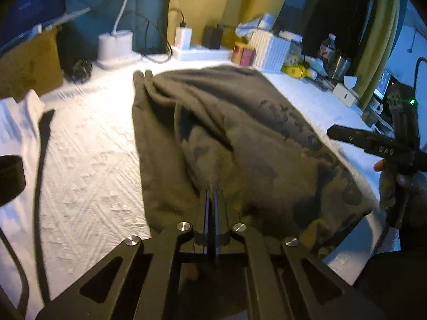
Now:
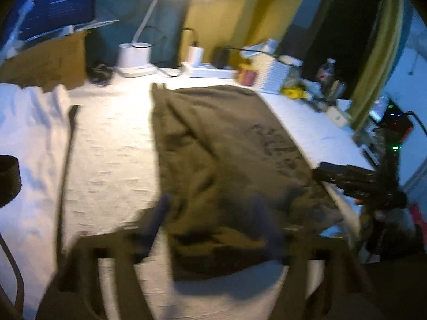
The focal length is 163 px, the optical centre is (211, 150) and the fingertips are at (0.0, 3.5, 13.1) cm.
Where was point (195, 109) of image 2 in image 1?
[192, 91]
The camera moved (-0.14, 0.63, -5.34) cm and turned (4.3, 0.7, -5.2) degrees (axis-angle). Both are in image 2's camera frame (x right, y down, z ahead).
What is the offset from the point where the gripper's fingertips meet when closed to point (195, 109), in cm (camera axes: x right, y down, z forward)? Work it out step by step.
Match in image 1: (192, 91)
Lens distortion: small
Without the rotation = (192, 91) rotated by (-4.3, -0.7, 5.2) degrees = (195, 103)
Shift in y = 103 - 109 = -6 px, too small to triangulate
Estimated depth: about 27.8 cm
Right of the camera: about -2.9 cm
Down from the camera: about -7.2 cm
From the fingertips = (right, down, depth) - fingertips = (-2.9, -7.2, 27.8) - (0.0, 3.5, 13.1) = (-2.9, -10.7, 14.7) cm
Would closing now pinch that exact spot? no
